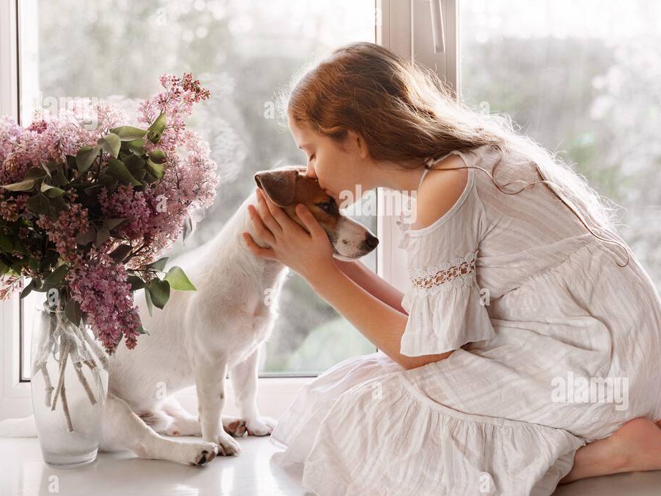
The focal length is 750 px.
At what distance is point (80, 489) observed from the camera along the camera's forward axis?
1385 mm

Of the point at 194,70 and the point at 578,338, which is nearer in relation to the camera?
the point at 578,338

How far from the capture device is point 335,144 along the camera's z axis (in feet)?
4.66

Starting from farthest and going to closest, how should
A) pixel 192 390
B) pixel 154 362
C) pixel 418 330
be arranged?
pixel 192 390 → pixel 154 362 → pixel 418 330

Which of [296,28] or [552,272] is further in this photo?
[296,28]

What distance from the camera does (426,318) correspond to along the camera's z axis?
1.31 metres

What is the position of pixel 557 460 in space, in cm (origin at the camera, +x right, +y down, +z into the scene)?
(40, 37, 129)

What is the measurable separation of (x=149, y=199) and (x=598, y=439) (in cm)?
92

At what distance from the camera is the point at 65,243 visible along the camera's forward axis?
1.29 metres

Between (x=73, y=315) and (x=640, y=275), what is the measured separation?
1.05 m

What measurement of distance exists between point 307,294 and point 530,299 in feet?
2.14

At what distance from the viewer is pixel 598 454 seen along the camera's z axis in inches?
52.1

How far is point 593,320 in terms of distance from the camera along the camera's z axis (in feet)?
4.33

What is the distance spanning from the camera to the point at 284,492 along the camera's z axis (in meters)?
1.37

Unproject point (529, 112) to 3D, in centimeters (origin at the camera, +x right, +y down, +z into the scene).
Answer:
(48, -33, 178)

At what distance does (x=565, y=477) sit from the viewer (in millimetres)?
1341

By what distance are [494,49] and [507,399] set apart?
88cm

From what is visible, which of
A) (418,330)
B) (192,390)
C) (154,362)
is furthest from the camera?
(192,390)

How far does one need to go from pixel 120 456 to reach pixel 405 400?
617 millimetres

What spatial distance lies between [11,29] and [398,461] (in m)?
1.31

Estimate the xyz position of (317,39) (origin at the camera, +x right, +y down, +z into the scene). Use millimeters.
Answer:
(-29, -495, 1778)

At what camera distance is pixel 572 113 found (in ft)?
5.82

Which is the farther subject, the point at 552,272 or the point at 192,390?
the point at 192,390
